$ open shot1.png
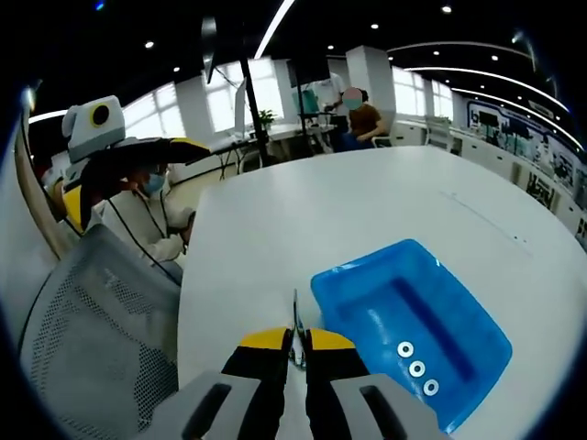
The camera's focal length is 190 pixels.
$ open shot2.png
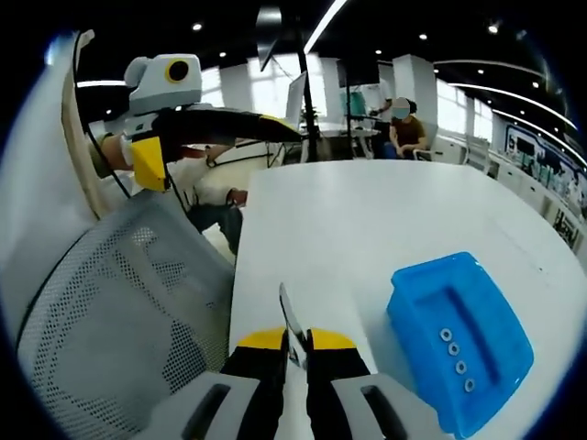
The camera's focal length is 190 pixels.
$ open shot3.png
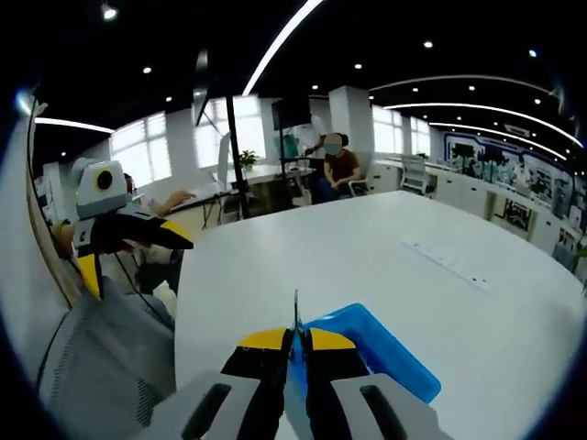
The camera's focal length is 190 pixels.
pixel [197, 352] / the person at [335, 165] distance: 85.2 inches.
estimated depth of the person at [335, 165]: 81.4 inches.
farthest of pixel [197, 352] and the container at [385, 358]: Pixel [197, 352].
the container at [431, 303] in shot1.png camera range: 6.0 inches.
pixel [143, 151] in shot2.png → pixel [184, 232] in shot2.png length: 5.4 inches.
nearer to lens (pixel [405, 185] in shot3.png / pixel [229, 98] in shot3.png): Pixel [229, 98] in shot3.png.
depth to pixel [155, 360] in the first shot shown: 5.7 inches.
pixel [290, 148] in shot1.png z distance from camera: 97.3 inches.
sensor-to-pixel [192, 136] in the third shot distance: 128.1 inches.
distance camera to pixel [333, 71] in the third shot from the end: 128.3 inches.
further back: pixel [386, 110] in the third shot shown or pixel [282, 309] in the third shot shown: Pixel [386, 110] in the third shot shown.
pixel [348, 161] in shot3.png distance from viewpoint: 79.7 inches.
